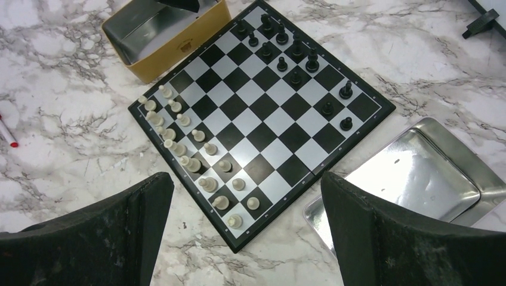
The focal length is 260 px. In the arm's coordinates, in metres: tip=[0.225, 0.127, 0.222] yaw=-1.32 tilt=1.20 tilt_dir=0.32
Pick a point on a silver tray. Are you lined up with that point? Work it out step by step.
Silver tray: pixel (426, 174)
Where the gripper would land, going straight down: (277, 207)
Error right in the picture ≈ 0.188 m
Error up in the picture ≈ 0.037 m
Picture right, in the arm's axes = (cos(yaw), sin(yaw)) = (cos(-1.32), sin(-1.32)) = (0.248, -0.969)
Picture up, in the arm's axes = (-sin(yaw), cos(yaw)) = (0.969, 0.248)
Move = error right × picture right + error up × picture up = 0.188 × (0.248, -0.969) + 0.037 × (0.969, 0.248) = (0.082, -0.173) m
New position = tip + move = (0.225, 0.127) + (0.082, -0.173) = (0.307, -0.046) m
Distance to move = √(0.082² + (-0.173)²) = 0.191 m
Lined up (within 0.02 m)? 0.191 ≥ 0.02, so no
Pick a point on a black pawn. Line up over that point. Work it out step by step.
Black pawn: pixel (346, 124)
Where the gripper would land, going straight down: (277, 207)
Error right in the picture ≈ 0.095 m
Error up in the picture ≈ 0.101 m
Picture right, in the arm's axes = (cos(yaw), sin(yaw)) = (cos(-1.32), sin(-1.32)) = (0.248, -0.969)
Picture up, in the arm's axes = (-sin(yaw), cos(yaw)) = (0.969, 0.248)
Move = error right × picture right + error up × picture up = 0.095 × (0.248, -0.969) + 0.101 × (0.969, 0.248) = (0.121, -0.067) m
New position = tip + move = (0.225, 0.127) + (0.121, -0.067) = (0.346, 0.060) m
Distance to move = √(0.121² + (-0.067)²) = 0.138 m
Lined up before the move (within 0.02 m)? 0.138 ≥ 0.02, so no
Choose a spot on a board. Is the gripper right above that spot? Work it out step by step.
Board: pixel (259, 116)
Where the gripper would land, going straight down: (277, 207)
Error right in the picture ≈ -0.021 m
Error up in the picture ≈ 0.125 m
Picture right, in the arm's axes = (cos(yaw), sin(yaw)) = (cos(-1.32), sin(-1.32)) = (0.248, -0.969)
Picture up, in the arm's axes = (-sin(yaw), cos(yaw)) = (0.969, 0.248)
Move = error right × picture right + error up × picture up = -0.021 × (0.248, -0.969) + 0.125 × (0.969, 0.248) = (0.116, 0.051) m
New position = tip + move = (0.225, 0.127) + (0.116, 0.051) = (0.341, 0.178) m
Distance to move = √(0.116² + 0.051²) = 0.127 m
Lined up (within 0.02 m)? 0.127 ≥ 0.02, so no
